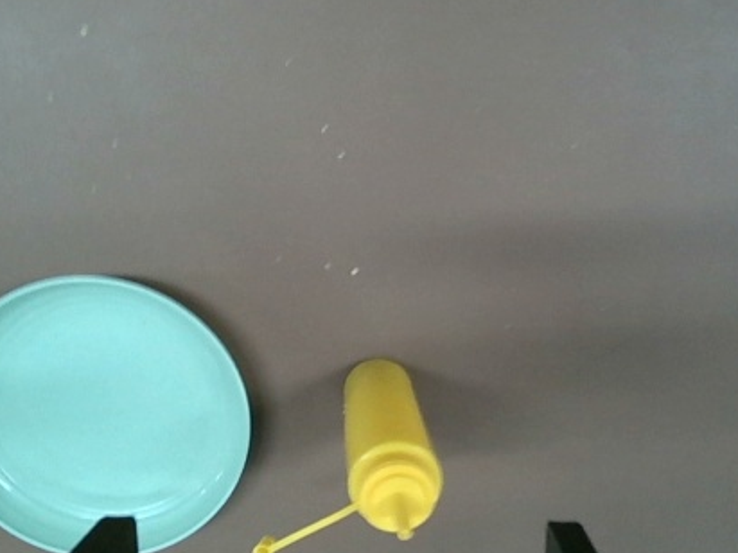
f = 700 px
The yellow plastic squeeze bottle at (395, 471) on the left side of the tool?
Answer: No
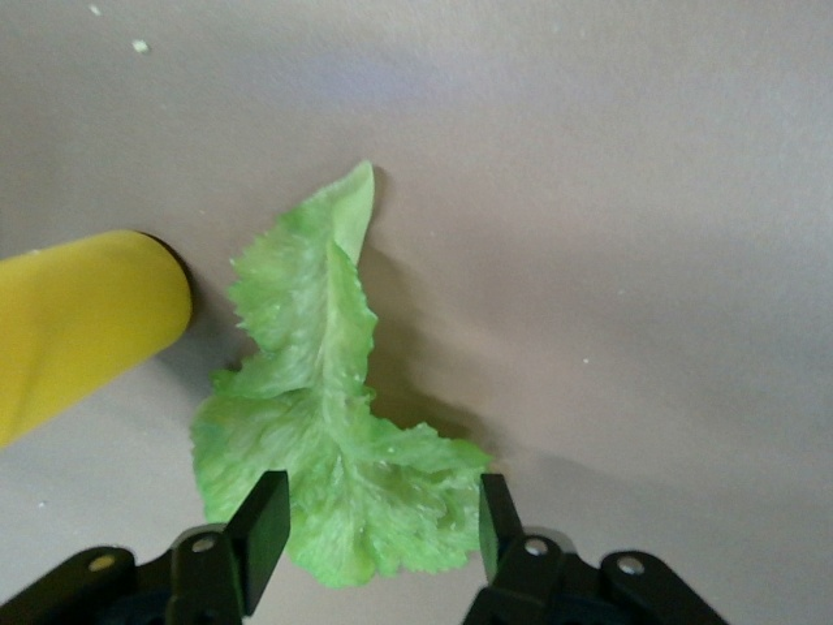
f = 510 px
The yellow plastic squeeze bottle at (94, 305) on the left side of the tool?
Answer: Yes
